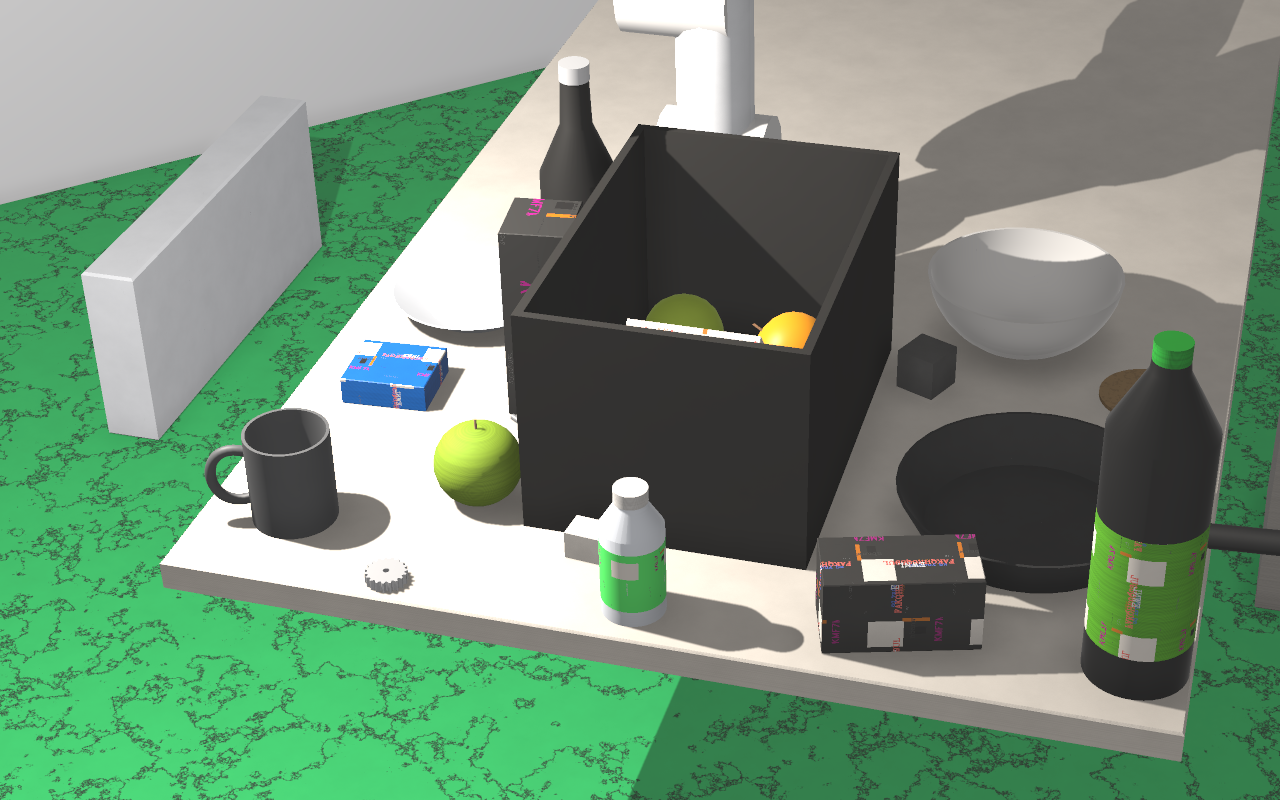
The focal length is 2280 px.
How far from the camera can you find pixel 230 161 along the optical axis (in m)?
3.739

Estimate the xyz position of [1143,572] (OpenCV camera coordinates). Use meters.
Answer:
(0.389, 0.133, 1.759)

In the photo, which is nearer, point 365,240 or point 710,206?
point 710,206

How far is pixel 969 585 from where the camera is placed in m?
1.848

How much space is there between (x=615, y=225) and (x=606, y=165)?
6.9 centimetres

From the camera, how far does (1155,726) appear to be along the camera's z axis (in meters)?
1.800

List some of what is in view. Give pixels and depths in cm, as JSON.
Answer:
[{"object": "box", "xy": [900, 593], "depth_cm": 185.2}, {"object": "gear", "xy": [386, 575], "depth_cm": 197.3}]

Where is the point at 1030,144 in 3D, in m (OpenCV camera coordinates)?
(0.457, -0.299, 2.665)

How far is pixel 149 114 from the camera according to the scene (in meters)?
4.329

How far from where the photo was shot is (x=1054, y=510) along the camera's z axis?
204.1cm

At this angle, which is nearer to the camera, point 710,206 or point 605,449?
point 605,449

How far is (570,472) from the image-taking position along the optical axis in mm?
2000

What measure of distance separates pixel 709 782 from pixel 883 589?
1.092 metres

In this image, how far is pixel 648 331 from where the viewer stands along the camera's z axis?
1.901 metres

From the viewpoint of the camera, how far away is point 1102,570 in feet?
5.861

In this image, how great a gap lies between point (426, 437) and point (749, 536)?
365mm

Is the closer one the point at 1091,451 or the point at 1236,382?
the point at 1091,451

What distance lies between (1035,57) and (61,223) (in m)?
2.053
